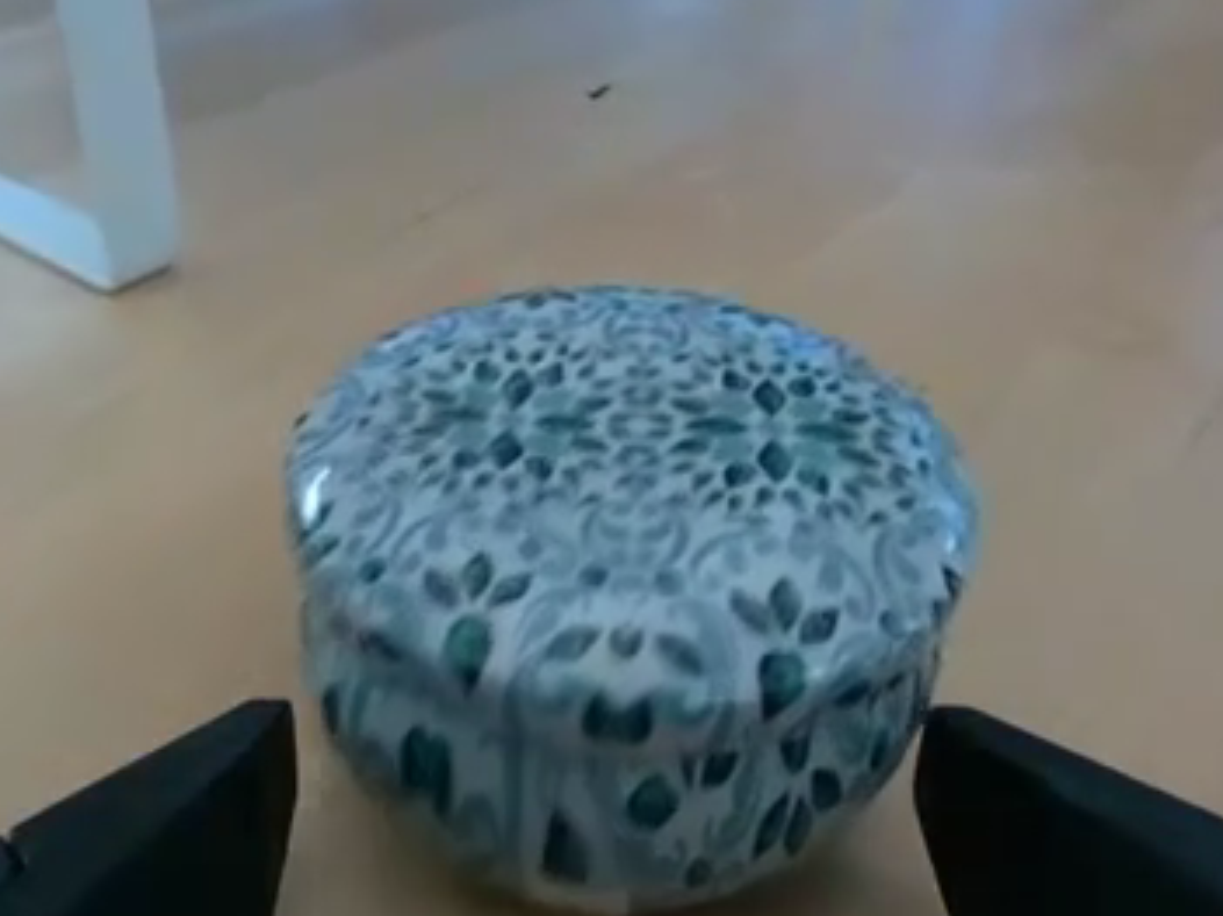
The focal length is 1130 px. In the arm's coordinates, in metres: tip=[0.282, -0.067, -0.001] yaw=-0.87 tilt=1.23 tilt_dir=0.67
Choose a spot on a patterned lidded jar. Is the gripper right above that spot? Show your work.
Patterned lidded jar: at (632, 586)
Spot straight below the gripper: (602, 751)
Error right in the image ~ -0.002 m
Error up in the image ~ -0.007 m, ignoring height (the point only appears above the landing spot because of the viewpoint)
Image right, in the arm's axes = (cos(yaw), sin(yaw)) = (cos(-0.87), sin(-0.87)) = (0.645, -0.764)
Image up, in the arm's axes = (-sin(yaw), cos(yaw)) = (0.764, 0.645)
Move = error right * image right + error up * image up = -0.002 * (0.645, -0.764) + (-0.007) * (0.764, 0.645) = (-0.007, -0.003) m
Target = tip + move = (0.282, -0.067) + (-0.007, -0.003) = (0.275, -0.070) m
Distance to move = sqrt((-0.007)**2 + (-0.003)**2) = 0.008 m
Lined up (within 0.02 m)? 0.008 < 0.02, so yes
